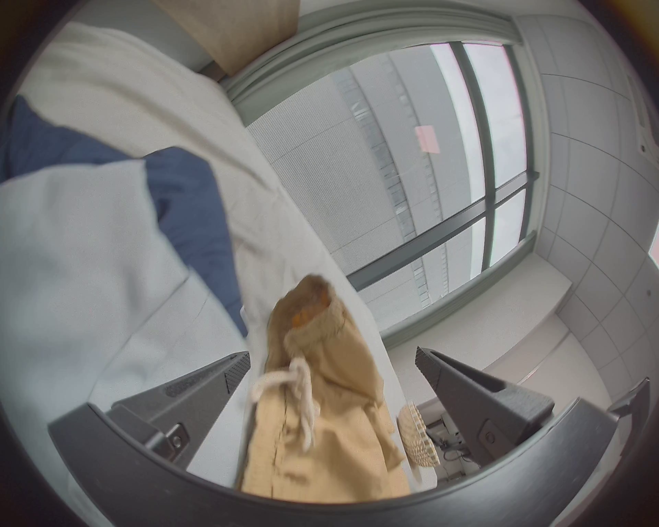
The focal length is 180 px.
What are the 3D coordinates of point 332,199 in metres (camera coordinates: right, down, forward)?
(0.019, -0.423, 1.126)

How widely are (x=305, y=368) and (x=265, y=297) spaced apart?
0.407ft

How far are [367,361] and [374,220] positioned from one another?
3.903 feet

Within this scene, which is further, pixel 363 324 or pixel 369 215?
pixel 369 215

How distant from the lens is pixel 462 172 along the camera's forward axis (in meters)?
1.169

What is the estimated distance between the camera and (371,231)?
1.332m

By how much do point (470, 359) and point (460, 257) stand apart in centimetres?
110.7

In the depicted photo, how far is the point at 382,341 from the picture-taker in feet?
6.005

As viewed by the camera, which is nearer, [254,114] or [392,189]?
[254,114]

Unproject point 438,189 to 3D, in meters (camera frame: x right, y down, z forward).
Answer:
(0.871, -0.600, 1.226)

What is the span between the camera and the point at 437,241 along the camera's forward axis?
1.348 meters

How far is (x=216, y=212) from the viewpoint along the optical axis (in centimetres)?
16.8

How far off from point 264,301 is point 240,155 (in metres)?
0.445

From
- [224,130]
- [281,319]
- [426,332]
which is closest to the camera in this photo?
[281,319]

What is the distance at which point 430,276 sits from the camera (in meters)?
1.621

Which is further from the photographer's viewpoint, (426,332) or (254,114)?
(426,332)

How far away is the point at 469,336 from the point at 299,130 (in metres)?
2.487

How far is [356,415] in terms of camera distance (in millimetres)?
225

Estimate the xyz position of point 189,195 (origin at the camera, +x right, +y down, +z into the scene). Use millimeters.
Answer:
(-134, -65, 135)

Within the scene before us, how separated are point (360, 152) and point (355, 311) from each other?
0.947 meters

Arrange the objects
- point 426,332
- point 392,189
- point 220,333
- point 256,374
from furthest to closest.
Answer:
point 426,332
point 392,189
point 256,374
point 220,333

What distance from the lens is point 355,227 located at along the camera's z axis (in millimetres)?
1284

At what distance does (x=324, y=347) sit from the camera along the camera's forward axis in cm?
18.0
